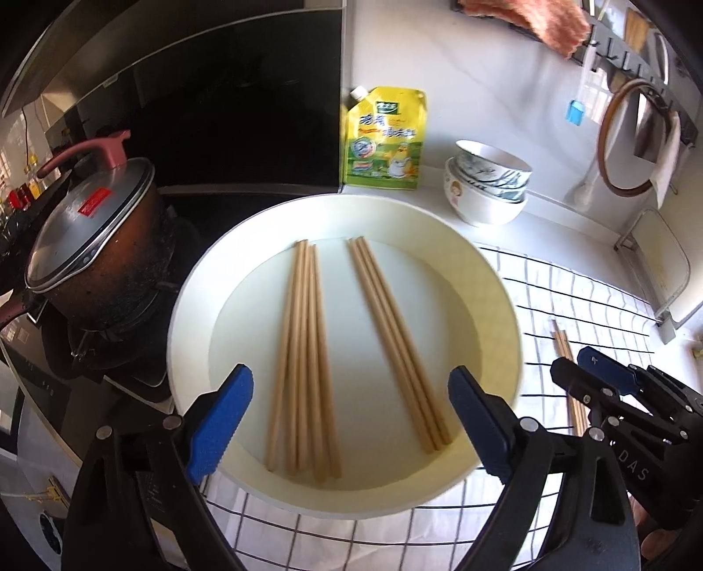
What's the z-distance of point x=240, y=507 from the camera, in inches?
Around 6.2 in

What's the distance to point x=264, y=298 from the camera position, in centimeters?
Around 26.0 cm

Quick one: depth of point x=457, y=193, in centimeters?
Around 33.5 cm

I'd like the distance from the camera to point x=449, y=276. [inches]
Around 11.0 in

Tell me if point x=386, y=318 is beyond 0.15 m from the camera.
Yes

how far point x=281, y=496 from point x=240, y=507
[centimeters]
Around 8.8 cm

